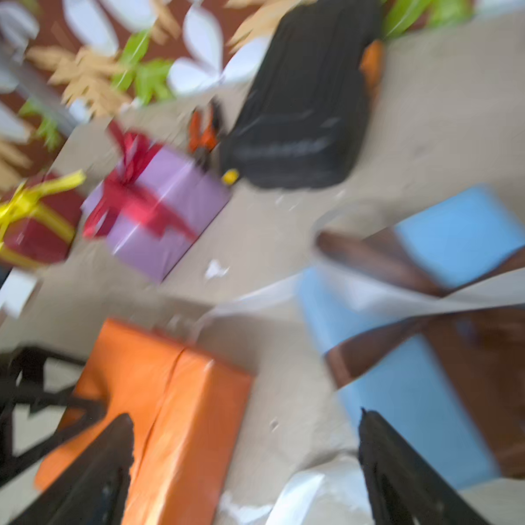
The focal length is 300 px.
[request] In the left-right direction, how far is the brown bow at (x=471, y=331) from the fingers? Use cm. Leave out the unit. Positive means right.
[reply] 11.5
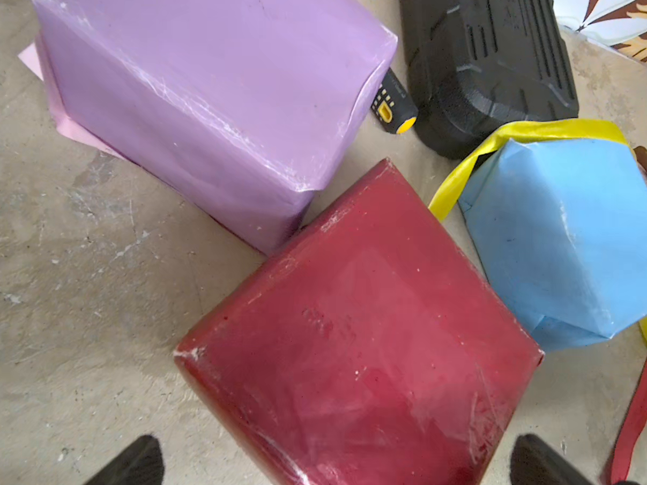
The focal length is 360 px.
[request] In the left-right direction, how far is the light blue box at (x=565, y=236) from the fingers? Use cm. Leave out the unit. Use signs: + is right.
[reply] 14.4
